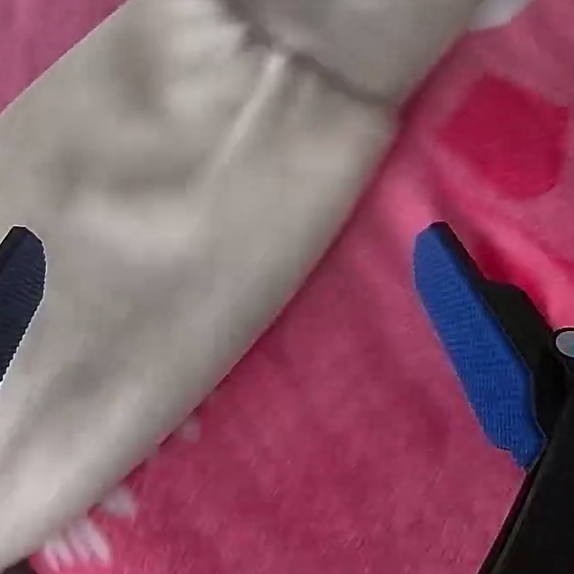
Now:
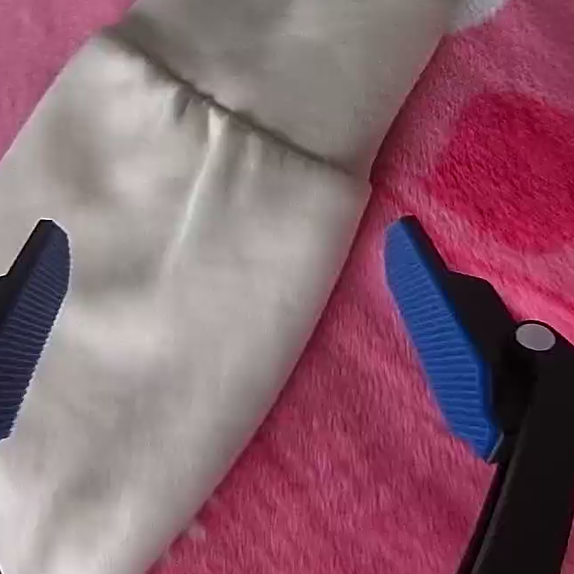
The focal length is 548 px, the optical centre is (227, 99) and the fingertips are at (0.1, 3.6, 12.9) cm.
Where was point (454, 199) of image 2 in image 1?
[460, 149]
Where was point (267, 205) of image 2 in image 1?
[313, 128]
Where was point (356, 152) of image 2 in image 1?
[393, 98]
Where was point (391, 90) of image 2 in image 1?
[424, 60]
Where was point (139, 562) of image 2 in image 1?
[123, 463]
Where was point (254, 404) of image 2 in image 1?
[273, 299]
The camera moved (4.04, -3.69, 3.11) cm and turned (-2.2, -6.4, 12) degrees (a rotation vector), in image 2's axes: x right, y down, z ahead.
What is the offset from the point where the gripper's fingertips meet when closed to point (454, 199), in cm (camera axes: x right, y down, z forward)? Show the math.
Match in image 1: (460, 149)
Lens distortion: large, but it mostly cancels out here
With the camera's turn undone = (460, 149) rotated by (2.2, 6.4, -12) degrees = (539, 71)
Shift in y = 71 − 199 = -128 px
Pixels from centre = 71 − 99 = -28 px
Depth = (focal length × move down − pixels from centre × move ahead) ÷ shift = (548 × (-3.69) − (-28) × 3.11) ÷ (-128) = (-2022.12 − (-87.08)) ÷ (-128) = -1935.04 ÷ (-128) = 15.1 cm
Right of the camera ≈ 6.8 cm
Down from the camera ≈ 3.0 cm
Offset = (right, down, depth) − fingertips = (6.8, 3.0, 15.1) − (0.1, 3.6, 12.9) = (6.7, -0.6, 2.2) cm
Would the fingertips close on that exact spot? no
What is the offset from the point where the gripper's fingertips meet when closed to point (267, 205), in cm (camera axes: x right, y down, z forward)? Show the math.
Match in image 1: (313, 128)
Lens distortion: small
With the camera's turn undone = (313, 128) rotated by (2.2, 6.4, -12) degrees = (379, 82)
Shift in y = 82 − 205 = -123 px
Pixels from centre = 82 − 99 = -17 px
Depth = (focal length × move down − pixels from centre × move ahead) ÷ shift = (548 × (-3.69) − (-17) × 3.11) ÷ (-123) = (-2022.12 − (-52.87)) ÷ (-123) = -1969.25 ÷ (-123) = 16.0 cm
Right of the camera = (x − centre x) × depth ÷ focal length = (267 − 227) × 16.0 ÷ 548 = 1.2 cm
Down from the camera = (y − centre y) × depth ÷ focal length = (205 − 99) × 16.0 ÷ 548 = 3.1 cm
Offset = (right, down, depth) − fingertips = (1.2, 3.1, 16.0) − (0.1, 3.6, 12.9) = (1.1, -0.5, 3.1) cm
Would the fingertips close on that exact spot? no
